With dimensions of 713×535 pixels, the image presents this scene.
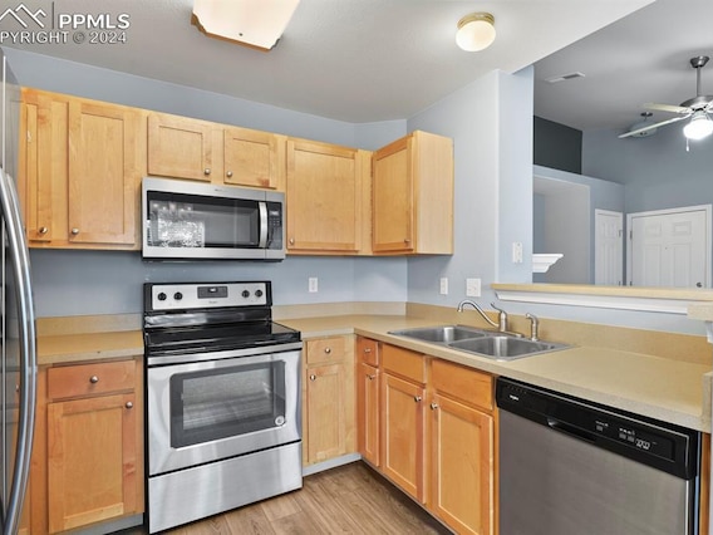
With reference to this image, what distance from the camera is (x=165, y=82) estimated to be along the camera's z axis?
2656 millimetres

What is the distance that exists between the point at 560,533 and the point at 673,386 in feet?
2.02

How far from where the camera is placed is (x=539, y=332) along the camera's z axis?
2.07 m

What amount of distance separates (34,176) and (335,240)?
1661 mm

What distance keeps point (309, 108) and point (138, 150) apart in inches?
50.5

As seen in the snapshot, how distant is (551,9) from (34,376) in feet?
8.00

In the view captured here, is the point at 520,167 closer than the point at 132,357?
No

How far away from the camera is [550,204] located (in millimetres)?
5373

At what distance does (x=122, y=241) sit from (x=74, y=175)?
0.39 m

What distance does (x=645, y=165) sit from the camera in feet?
16.6

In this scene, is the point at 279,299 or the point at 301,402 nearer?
the point at 301,402

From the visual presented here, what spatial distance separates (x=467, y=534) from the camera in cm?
172

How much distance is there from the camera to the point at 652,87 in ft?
11.6

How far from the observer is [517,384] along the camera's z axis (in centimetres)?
148

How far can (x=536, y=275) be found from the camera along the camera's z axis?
4.63 meters

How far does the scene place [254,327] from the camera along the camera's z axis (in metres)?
2.60

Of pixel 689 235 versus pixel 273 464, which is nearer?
pixel 273 464

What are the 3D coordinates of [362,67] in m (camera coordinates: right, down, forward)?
(0.04, -1.21, 2.42)

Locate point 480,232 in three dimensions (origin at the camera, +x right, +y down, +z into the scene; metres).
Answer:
(0.79, -0.22, 2.52)

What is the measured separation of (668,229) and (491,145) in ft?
12.8

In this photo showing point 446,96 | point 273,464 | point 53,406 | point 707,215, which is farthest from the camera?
point 707,215

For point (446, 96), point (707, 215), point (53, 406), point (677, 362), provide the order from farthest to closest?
point (707, 215) → point (446, 96) → point (53, 406) → point (677, 362)

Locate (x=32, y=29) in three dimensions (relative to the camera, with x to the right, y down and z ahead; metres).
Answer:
(-1.65, -1.21, 2.12)
